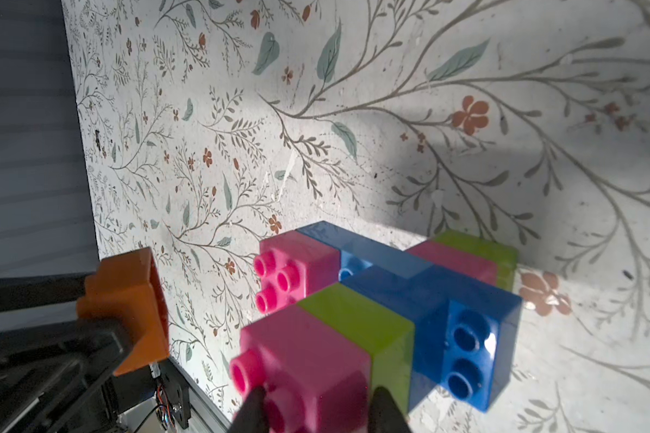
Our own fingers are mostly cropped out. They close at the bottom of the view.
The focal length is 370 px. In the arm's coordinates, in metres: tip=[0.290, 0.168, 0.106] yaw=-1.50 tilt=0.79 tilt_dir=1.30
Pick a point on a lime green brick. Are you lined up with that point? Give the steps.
Lime green brick: at (486, 249)
Spot straight below the gripper: (326, 406)
Offset right in the image ≈ 0.004 m
Offset up in the image ≈ 0.017 m
Image right, in the arm's axes = (cos(yaw), sin(yaw)) = (cos(-1.50), sin(-1.50)) = (0.071, -0.997)
Image up, in the arm's axes = (-sin(yaw), cos(yaw)) = (0.997, 0.071)
Move = offset right · image right + offset up · image up = 0.004 · (0.071, -0.997) + 0.017 · (0.997, 0.071) = (0.017, -0.003) m
Goal = tip + move = (0.290, 0.168) + (0.017, -0.003) = (0.307, 0.165) m
Distance to move = √(0.017² + (-0.003)²) = 0.017 m
Lined up (within 0.02 m)? 0.017 < 0.02, so yes
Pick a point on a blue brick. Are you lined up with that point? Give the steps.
Blue brick: at (363, 253)
Spot straight below the gripper: (326, 406)
Offset right in the image ≈ -0.029 m (measured parallel to the ground, though from here the point appears right of the landing spot)
Offset up in the image ≈ 0.018 m
Image right, in the arm's axes = (cos(yaw), sin(yaw)) = (cos(-1.50), sin(-1.50)) = (0.071, -0.997)
Image up, in the arm's axes = (-sin(yaw), cos(yaw)) = (0.997, 0.071)
Move = offset right · image right + offset up · image up = -0.029 · (0.071, -0.997) + 0.018 · (0.997, 0.071) = (0.016, 0.030) m
Goal = tip + move = (0.290, 0.168) + (0.016, 0.030) = (0.306, 0.198) m
Distance to move = √(0.016² + 0.030²) = 0.034 m
Lined up (within 0.02 m)? 0.034 ≥ 0.02, so no
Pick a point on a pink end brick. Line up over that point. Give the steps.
Pink end brick: at (294, 265)
Spot straight below the gripper: (326, 406)
Offset right in the image ≈ -0.046 m
Offset up in the image ≈ 0.014 m
Image right, in the arm's axes = (cos(yaw), sin(yaw)) = (cos(-1.50), sin(-1.50)) = (0.071, -0.997)
Image up, in the arm's axes = (-sin(yaw), cos(yaw)) = (0.997, 0.071)
Move = offset right · image right + offset up · image up = -0.046 · (0.071, -0.997) + 0.014 · (0.997, 0.071) = (0.011, 0.047) m
Goal = tip + move = (0.290, 0.168) + (0.011, 0.047) = (0.301, 0.215) m
Distance to move = √(0.011² + 0.047²) = 0.048 m
Lined up to begin with (within 0.02 m)? 0.048 ≥ 0.02, so no
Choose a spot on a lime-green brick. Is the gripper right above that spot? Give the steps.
Lime-green brick: at (381, 331)
Spot straight below the gripper: (326, 406)
Offset right in the image ≈ 0.004 m
Offset up in the image ≈ 0.015 m
Image right, in the arm's axes = (cos(yaw), sin(yaw)) = (cos(-1.50), sin(-1.50)) = (0.071, -0.997)
Image up, in the arm's axes = (-sin(yaw), cos(yaw)) = (0.997, 0.071)
Move = offset right · image right + offset up · image up = 0.004 · (0.071, -0.997) + 0.015 · (0.997, 0.071) = (0.015, -0.003) m
Goal = tip + move = (0.290, 0.168) + (0.015, -0.003) = (0.305, 0.165) m
Distance to move = √(0.015² + (-0.003)²) = 0.015 m
Lined up (within 0.02 m)? 0.015 < 0.02, so yes
